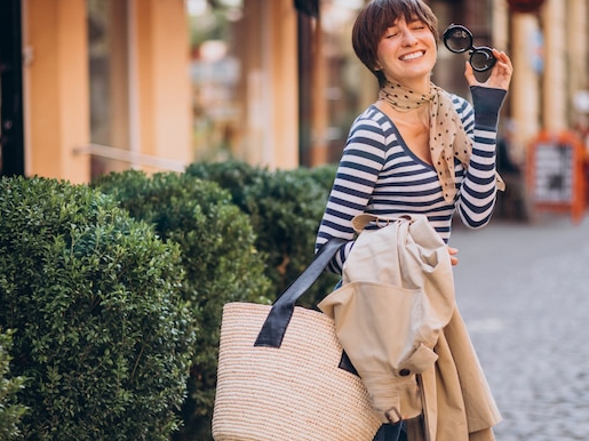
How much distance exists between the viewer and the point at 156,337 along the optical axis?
12.4 feet

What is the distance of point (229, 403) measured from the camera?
3086 mm

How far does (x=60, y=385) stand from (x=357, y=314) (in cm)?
110

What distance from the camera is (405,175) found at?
3228 mm

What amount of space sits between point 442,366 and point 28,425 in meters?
1.32

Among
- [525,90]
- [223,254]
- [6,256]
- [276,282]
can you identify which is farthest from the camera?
[525,90]

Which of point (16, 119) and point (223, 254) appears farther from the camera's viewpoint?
point (16, 119)

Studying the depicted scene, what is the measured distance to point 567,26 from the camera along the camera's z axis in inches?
1107

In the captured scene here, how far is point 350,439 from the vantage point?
119 inches

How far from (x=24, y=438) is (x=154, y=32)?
7.57m

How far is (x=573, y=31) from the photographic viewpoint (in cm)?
2847

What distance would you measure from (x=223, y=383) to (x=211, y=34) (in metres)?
9.52

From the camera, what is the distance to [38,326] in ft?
11.7

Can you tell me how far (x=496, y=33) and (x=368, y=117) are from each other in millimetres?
18326

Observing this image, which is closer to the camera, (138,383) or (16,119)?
(138,383)

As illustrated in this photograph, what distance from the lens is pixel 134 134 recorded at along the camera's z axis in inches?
423

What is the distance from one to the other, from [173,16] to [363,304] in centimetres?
841

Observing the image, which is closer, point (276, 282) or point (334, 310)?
point (334, 310)

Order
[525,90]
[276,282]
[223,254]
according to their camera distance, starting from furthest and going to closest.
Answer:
1. [525,90]
2. [276,282]
3. [223,254]

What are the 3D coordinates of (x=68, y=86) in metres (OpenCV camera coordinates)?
(-1.84, -1.09, 9.45)

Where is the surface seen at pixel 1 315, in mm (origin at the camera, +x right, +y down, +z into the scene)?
(-905, 295, 3592)

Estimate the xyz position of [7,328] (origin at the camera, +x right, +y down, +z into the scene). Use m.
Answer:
(-0.89, 0.33, 3.60)

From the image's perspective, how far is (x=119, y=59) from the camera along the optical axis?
1062 centimetres
